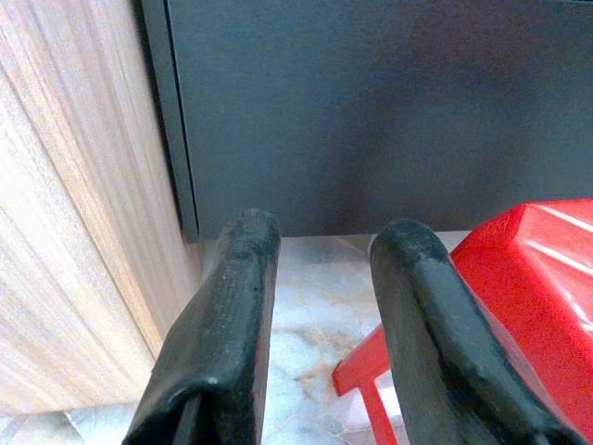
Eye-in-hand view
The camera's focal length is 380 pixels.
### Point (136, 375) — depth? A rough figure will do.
Its depth is about 419 mm.

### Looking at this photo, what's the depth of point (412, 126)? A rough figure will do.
I'd say 417 mm.

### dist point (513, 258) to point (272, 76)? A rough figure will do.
I get 256 mm.

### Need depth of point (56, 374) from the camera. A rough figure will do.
About 388 mm from the camera.

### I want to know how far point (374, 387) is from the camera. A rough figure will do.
Around 487 mm.

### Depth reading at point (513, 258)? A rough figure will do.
264 mm.

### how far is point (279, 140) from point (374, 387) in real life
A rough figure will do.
About 335 mm.

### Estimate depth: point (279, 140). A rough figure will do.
Estimated at 408 mm.

